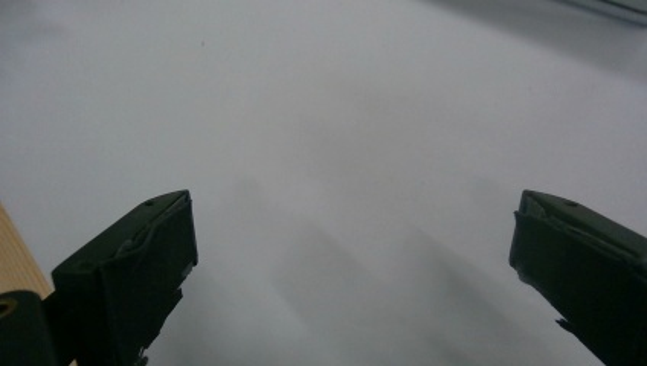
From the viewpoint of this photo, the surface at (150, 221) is 7.2cm away.
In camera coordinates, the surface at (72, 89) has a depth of 18.1cm.
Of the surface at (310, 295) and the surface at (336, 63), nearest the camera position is the surface at (310, 295).
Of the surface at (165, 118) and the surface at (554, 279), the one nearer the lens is the surface at (554, 279).
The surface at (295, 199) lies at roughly 13.9cm from the camera.
